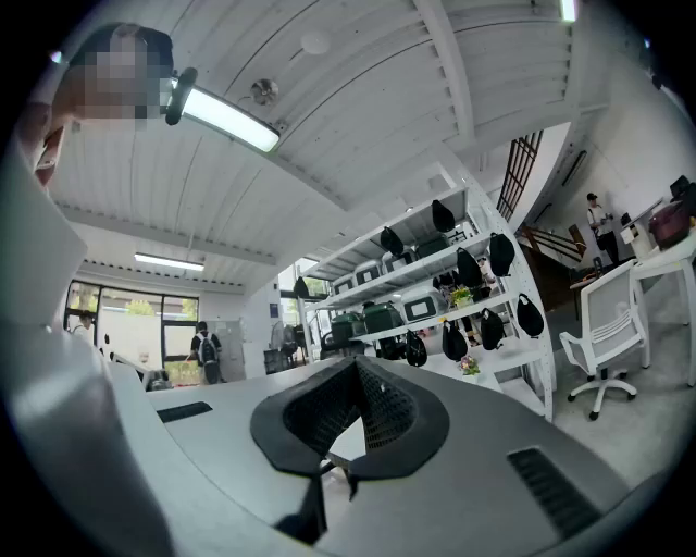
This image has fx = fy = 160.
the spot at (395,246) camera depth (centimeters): 123.9
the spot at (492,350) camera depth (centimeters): 100.1
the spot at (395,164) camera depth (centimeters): 187.4
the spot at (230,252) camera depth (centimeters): 258.8
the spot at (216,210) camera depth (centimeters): 181.4
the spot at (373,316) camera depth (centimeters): 144.3
